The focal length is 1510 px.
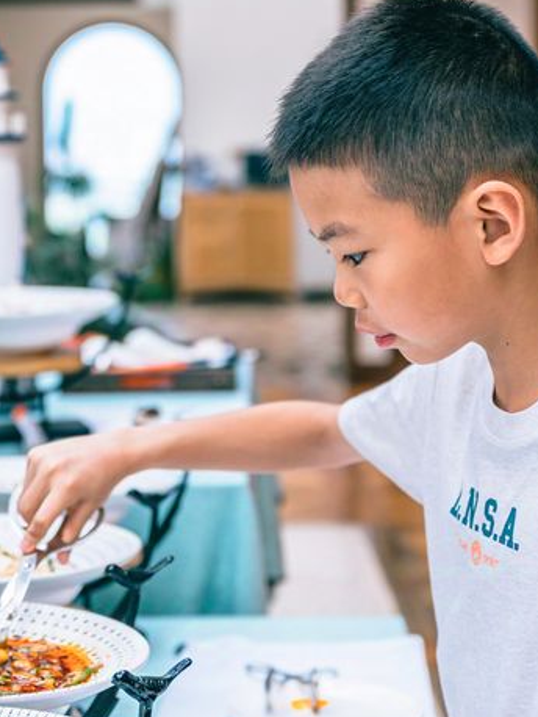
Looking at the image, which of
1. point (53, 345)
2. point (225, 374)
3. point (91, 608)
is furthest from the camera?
point (225, 374)

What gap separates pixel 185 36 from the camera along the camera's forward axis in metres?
12.0

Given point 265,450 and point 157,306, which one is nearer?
point 265,450

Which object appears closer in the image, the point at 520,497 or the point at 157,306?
the point at 520,497

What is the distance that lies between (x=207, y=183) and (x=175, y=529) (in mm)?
10361

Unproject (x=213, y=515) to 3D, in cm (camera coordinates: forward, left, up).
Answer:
(192, 7, -20)

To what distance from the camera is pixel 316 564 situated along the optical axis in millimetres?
4244

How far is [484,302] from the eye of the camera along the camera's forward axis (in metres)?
0.97

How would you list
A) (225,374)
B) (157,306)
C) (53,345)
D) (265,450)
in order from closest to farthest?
(265,450) < (53,345) < (225,374) < (157,306)

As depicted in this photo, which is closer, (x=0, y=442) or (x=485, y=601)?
(x=485, y=601)

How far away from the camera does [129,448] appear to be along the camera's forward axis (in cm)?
116

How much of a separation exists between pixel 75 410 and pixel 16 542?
3.66 ft

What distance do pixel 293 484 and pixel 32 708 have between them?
14.8ft

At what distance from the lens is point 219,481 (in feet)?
6.37

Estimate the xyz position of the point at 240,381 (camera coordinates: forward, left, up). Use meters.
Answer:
(2.70, 0.05, -0.04)

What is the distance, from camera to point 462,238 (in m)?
0.96

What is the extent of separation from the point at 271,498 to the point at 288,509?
6.91 ft

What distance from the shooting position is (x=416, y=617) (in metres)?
3.64

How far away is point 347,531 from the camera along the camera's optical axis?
467 centimetres

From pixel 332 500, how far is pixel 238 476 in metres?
3.21

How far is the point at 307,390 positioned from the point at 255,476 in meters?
4.28

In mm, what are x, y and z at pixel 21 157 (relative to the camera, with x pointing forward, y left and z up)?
(2677, 443, 359)

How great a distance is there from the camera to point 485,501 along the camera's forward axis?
3.36ft
